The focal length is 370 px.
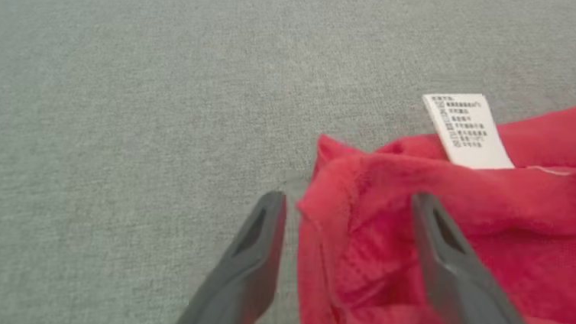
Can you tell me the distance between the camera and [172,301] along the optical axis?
0.408 ft

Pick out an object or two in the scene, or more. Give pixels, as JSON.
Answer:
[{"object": "white care label", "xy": [470, 130]}]

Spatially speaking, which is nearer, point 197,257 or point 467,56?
point 197,257

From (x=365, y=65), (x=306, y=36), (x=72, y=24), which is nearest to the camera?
(x=365, y=65)

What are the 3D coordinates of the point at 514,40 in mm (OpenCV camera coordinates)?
(136, -74, 211)

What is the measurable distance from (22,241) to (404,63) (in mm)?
189

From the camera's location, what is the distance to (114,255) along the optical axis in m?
0.137

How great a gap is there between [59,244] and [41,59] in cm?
13.2

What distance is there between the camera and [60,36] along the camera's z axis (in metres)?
0.243

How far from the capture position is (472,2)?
24.8cm

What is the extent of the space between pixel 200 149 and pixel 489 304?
130 mm

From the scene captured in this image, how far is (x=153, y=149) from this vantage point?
0.168 meters

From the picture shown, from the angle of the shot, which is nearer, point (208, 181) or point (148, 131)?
point (208, 181)

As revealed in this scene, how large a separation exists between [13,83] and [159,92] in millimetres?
83

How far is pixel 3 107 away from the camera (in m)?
0.199

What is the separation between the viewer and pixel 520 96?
176 mm

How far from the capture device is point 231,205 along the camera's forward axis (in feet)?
0.479

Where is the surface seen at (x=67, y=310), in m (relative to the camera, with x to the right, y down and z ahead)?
(-0.073, 0.049, 0.126)
